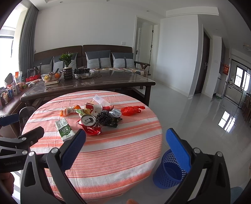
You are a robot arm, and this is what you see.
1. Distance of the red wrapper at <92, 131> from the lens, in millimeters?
I'd estimate 316 mm.
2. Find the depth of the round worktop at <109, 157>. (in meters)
Looks like 0.250 m.
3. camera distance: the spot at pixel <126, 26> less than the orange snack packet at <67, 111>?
no
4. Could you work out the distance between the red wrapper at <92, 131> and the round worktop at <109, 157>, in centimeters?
Approximately 11.4 cm.
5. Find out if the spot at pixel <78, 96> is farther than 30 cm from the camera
yes
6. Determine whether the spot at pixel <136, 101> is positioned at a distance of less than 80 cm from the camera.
yes
